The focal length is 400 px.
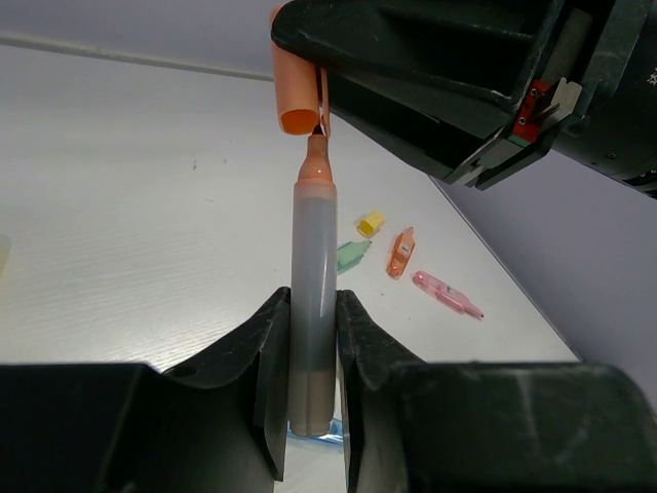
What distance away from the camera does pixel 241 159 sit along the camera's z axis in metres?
0.51

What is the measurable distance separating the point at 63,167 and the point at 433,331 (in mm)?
435

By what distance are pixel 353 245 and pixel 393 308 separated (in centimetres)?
9.1

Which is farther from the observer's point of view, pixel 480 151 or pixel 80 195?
pixel 80 195

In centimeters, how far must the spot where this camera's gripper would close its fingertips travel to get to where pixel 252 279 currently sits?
26.6

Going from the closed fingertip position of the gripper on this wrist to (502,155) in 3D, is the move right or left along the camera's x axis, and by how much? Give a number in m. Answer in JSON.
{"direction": "right", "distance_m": 0.063}

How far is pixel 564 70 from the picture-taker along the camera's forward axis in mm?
118

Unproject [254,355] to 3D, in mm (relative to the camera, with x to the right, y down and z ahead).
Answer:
(-16, 21, 83)

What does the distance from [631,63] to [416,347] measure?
0.38 metres

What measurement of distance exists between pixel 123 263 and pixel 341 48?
29.7cm

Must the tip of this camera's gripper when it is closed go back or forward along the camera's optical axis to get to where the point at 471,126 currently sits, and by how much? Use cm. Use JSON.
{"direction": "back", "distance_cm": 2.6}

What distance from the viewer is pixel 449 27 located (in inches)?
4.76

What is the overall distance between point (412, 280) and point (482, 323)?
0.12m

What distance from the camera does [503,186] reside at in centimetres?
72.5

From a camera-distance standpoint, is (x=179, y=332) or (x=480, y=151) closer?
(x=480, y=151)

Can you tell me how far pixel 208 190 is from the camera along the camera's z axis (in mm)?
451

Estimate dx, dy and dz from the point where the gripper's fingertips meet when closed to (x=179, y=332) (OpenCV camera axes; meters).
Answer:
(-0.121, 0.051, 0.185)

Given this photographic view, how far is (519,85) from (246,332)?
10.0cm

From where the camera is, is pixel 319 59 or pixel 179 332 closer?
pixel 319 59

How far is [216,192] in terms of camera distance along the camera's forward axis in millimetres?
454

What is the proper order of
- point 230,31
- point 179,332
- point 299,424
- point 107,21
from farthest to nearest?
point 230,31 > point 107,21 > point 179,332 > point 299,424

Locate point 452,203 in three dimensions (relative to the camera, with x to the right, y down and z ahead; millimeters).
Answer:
(221, -89, 735)

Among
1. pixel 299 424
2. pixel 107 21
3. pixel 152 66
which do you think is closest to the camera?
pixel 299 424

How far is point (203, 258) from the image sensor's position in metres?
0.39

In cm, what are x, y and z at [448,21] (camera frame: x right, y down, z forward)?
(3.5, -7.0, 12.1)

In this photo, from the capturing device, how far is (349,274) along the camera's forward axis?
1.585 feet

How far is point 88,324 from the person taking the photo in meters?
0.30
